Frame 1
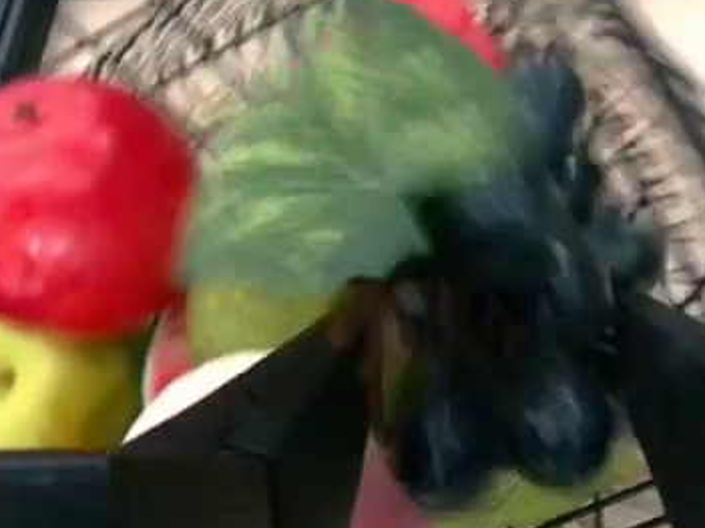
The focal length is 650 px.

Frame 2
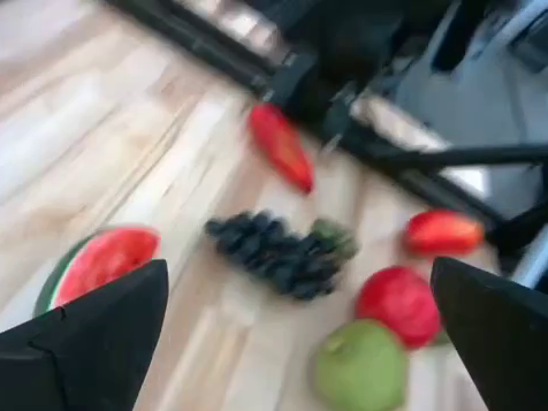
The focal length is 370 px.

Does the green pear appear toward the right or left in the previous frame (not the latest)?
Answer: Left
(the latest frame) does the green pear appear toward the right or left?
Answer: Right
